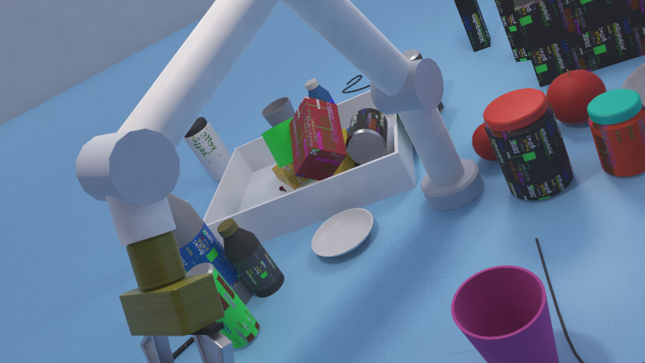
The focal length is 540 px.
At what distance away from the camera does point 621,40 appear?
2.938 feet

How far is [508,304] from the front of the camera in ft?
1.865

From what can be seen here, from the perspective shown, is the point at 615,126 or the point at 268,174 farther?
the point at 268,174

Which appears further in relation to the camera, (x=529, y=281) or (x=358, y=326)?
(x=358, y=326)

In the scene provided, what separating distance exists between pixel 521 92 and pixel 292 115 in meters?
0.690

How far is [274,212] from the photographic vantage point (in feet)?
3.191

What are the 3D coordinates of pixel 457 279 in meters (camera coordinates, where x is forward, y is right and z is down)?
(0.705, 0.174, 0.126)

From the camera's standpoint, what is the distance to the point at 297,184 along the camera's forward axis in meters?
1.110

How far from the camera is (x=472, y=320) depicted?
1.834 feet

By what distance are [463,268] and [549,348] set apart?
206mm

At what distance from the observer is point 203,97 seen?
53.6 cm

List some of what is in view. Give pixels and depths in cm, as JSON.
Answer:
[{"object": "jar", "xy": [621, 133], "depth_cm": 66.2}, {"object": "bowl", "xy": [342, 233], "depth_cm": 90.5}, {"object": "cup", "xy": [505, 313], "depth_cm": 57.4}, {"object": "box", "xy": [316, 140], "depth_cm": 91.6}]

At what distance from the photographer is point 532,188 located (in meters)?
0.731

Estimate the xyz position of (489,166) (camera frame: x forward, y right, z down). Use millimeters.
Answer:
(863, 264, -24)

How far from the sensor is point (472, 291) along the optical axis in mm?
560

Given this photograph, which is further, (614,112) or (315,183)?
(315,183)

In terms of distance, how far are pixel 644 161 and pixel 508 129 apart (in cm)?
17.2

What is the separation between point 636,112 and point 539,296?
0.286m
